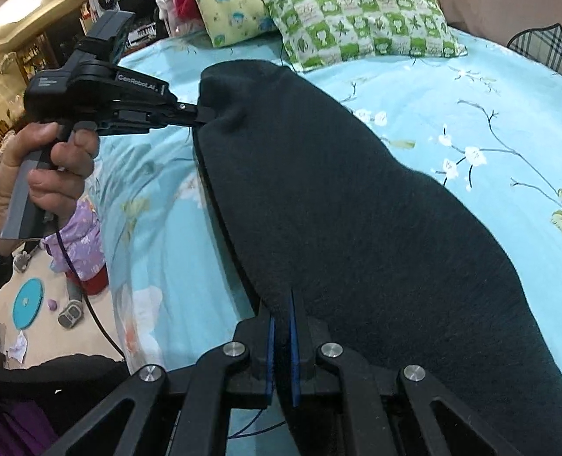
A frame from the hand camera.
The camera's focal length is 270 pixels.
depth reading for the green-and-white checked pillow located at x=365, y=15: 12.9 inches
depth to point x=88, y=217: 38.3 inches
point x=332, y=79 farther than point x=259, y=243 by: 6.7 inches
